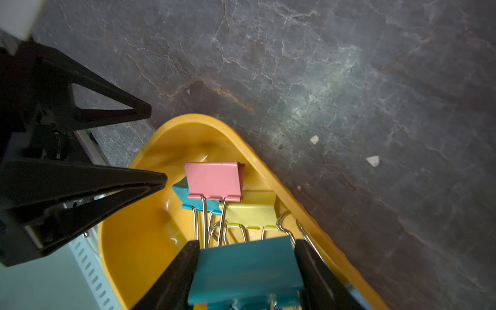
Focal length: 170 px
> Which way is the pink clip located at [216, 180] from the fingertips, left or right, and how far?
1.1 in to the left
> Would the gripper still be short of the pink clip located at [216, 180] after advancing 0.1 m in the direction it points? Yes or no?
No
